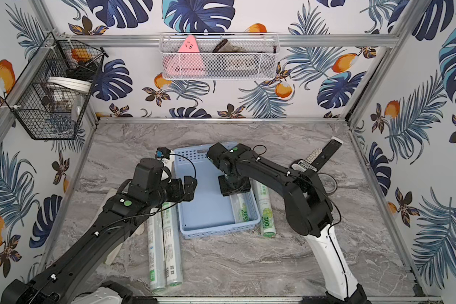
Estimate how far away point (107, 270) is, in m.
0.838
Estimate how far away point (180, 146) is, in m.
1.142
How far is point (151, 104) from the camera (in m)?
1.232
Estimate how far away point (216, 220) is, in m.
0.923
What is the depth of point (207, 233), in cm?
87.7
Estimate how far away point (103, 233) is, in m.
0.511
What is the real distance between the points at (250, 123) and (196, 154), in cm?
33.1
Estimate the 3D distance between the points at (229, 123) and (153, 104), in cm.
35.4
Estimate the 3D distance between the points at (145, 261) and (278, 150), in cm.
66.8
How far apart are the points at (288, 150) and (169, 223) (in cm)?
57.8
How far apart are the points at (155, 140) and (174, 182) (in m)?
0.496
